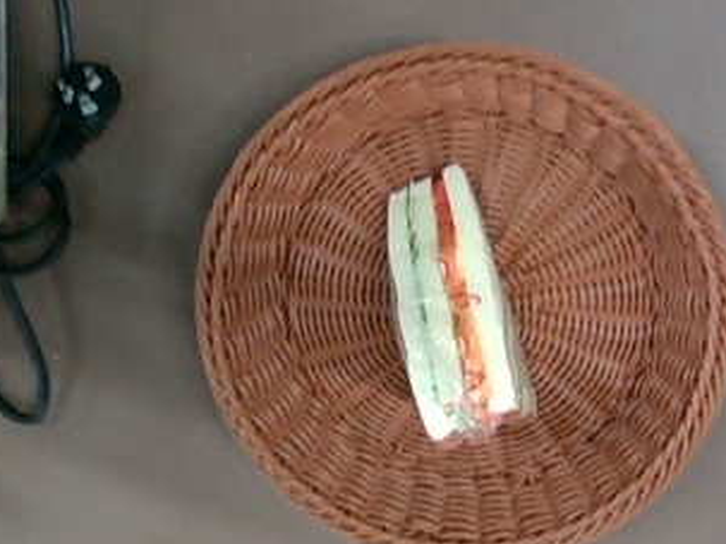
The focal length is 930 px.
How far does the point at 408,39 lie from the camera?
529mm

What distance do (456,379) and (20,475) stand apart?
13.52 inches

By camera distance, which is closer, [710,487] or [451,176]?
[451,176]

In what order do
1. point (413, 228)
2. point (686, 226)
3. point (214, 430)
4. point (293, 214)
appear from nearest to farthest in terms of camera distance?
point (686, 226)
point (413, 228)
point (293, 214)
point (214, 430)

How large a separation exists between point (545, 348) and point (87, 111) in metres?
0.292

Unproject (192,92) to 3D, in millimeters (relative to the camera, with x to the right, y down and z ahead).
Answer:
(-97, -105, 559)

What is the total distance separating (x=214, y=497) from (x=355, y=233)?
0.206 metres

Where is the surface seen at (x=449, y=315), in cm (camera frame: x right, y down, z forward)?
(4.4, 2.2, 46.3)

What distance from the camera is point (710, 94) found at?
0.502 metres

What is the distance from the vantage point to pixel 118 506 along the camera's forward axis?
2.080ft

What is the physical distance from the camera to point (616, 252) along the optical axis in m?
0.518

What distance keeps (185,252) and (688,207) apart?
0.983 feet

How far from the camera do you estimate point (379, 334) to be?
55.5 centimetres

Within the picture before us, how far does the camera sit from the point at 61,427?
0.628 m

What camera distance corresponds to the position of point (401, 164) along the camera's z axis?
1.735ft

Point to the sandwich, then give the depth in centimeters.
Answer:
(454, 307), 46.5 centimeters

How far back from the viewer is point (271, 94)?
21.69 inches

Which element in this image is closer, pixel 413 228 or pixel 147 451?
pixel 413 228
